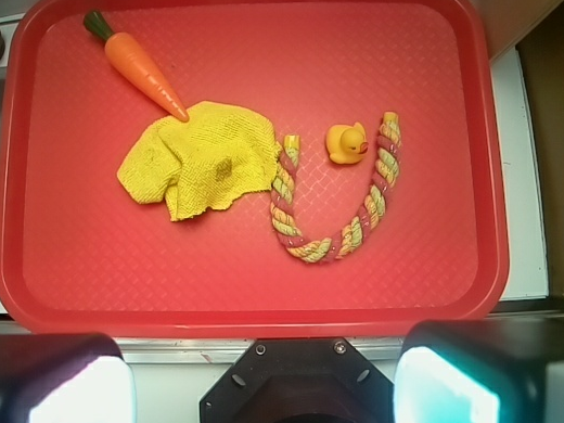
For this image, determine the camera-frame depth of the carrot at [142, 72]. Around 11.1 in.
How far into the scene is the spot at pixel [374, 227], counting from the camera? Its depth is about 11.2 in.
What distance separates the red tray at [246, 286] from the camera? About 10.9 in.
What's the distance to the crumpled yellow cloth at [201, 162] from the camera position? Roughly 10.5 in.
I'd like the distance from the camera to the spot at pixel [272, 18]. The camera is 12.2 in from the spot at pixel [272, 18].
